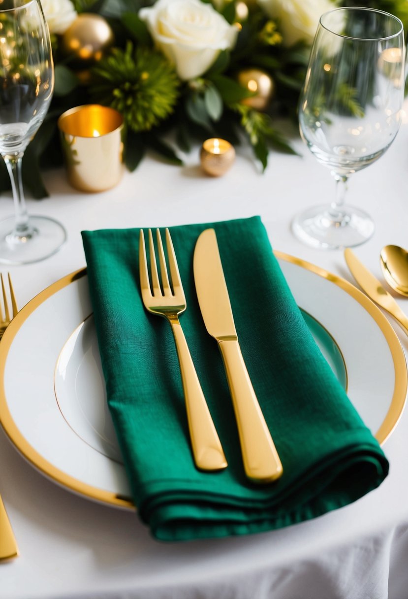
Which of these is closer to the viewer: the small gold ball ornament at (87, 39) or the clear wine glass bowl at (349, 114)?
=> clear wine glass bowl
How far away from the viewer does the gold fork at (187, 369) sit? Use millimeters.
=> 577
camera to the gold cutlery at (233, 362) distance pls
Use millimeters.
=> 580
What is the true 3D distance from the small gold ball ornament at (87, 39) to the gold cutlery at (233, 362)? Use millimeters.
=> 424
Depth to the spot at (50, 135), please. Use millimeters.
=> 841
